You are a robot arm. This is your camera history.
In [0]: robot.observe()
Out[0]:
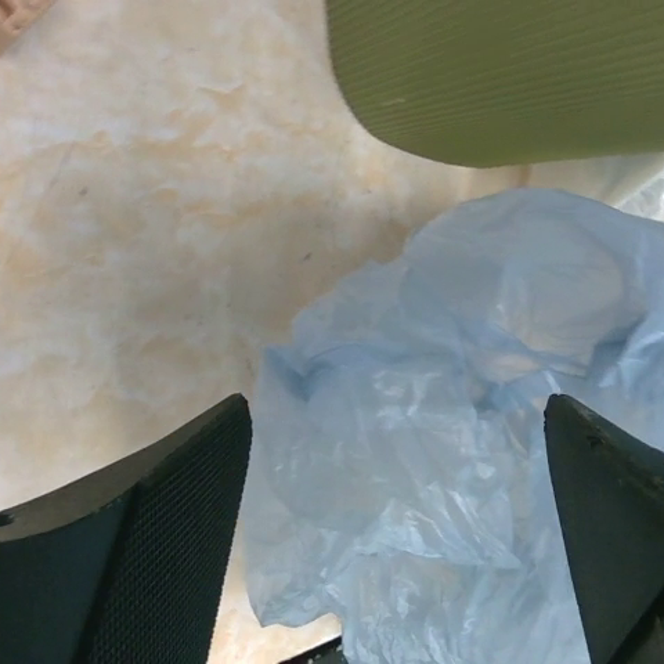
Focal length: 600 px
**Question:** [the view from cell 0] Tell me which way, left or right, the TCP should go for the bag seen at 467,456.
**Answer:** right

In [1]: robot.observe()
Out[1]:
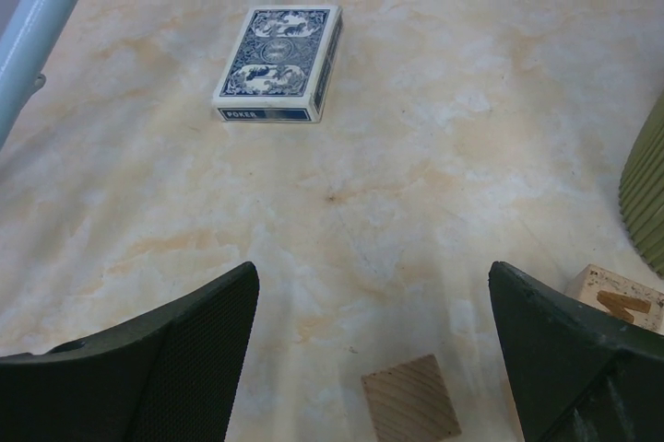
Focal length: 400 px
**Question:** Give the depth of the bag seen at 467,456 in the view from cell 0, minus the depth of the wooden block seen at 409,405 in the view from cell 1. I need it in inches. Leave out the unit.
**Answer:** 1.5

